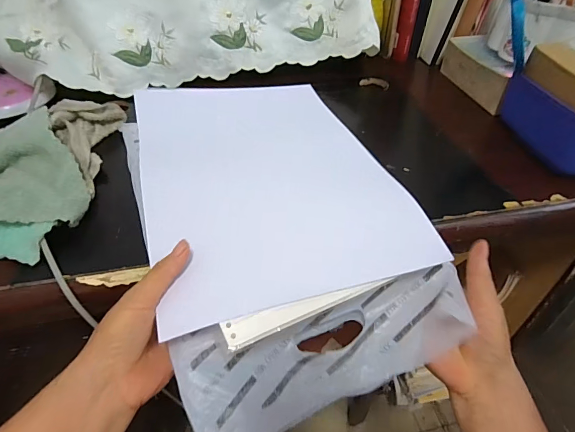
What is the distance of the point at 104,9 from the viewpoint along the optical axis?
1.933 feet

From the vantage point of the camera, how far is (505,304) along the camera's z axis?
2.723 feet

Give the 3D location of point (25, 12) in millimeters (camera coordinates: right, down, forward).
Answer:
(-432, -335, 618)

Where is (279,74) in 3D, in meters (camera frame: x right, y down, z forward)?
(-0.014, -0.252, 0.670)

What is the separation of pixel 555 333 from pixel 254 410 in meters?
0.825

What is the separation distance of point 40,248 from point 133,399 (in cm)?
19.0

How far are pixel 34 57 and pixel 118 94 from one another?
0.123 meters

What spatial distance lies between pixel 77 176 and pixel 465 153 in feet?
1.740

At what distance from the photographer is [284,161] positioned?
453mm

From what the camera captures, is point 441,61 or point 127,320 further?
point 441,61

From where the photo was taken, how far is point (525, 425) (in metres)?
0.302

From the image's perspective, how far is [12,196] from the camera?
37.3 cm

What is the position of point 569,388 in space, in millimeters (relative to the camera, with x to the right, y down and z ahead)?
(610, 373, 809)

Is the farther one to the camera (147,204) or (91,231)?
(91,231)

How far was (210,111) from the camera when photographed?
0.514 meters

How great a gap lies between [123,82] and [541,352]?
1.039 metres

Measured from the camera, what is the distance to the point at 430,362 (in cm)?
33.9

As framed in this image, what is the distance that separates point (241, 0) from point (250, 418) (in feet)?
2.017

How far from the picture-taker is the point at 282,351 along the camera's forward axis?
1.083ft

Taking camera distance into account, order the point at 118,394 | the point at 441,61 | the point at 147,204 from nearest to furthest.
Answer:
the point at 118,394, the point at 147,204, the point at 441,61

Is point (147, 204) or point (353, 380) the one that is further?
point (147, 204)

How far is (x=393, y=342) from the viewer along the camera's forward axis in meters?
0.336

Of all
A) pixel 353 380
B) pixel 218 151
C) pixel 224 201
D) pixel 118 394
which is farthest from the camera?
pixel 218 151
